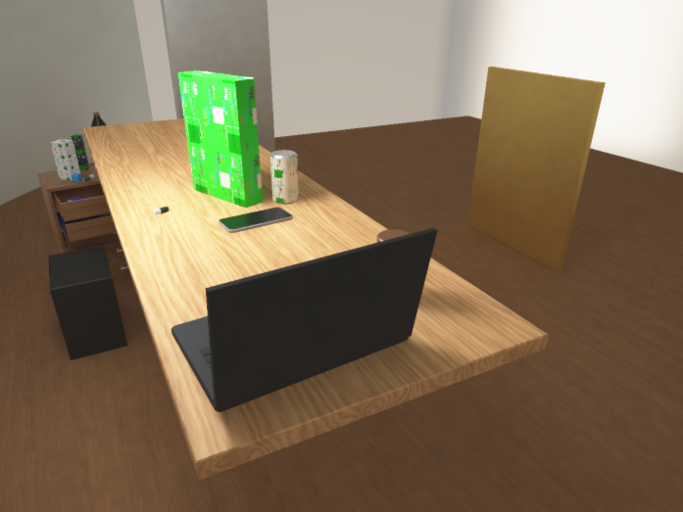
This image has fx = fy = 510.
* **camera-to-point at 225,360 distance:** 575 mm
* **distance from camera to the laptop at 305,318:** 609 mm
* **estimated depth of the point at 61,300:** 2056 mm
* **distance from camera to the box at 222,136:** 1216 mm
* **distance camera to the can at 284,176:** 1245 mm
